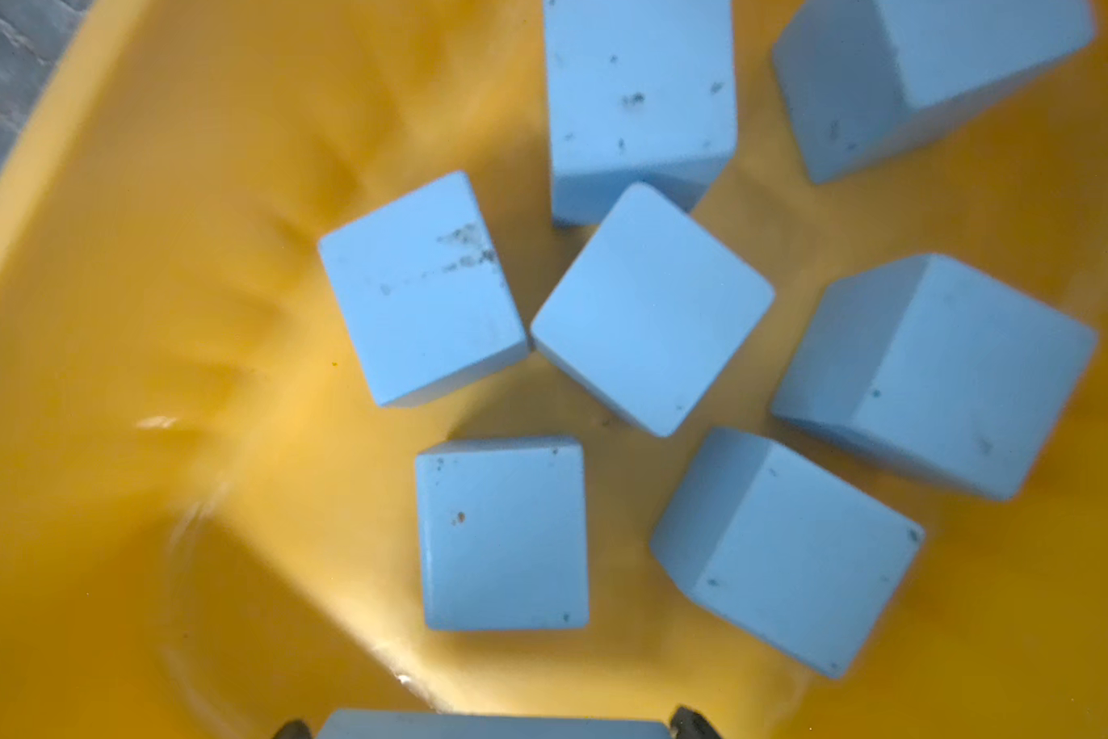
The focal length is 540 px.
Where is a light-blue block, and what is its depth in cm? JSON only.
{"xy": [637, 31], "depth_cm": 8.9}
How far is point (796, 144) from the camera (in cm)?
11.6
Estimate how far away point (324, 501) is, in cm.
12.9
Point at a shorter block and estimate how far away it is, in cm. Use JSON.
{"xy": [933, 374], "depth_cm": 8.9}
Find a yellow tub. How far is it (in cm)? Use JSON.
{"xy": [110, 569], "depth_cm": 12.2}
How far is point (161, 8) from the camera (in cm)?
6.7
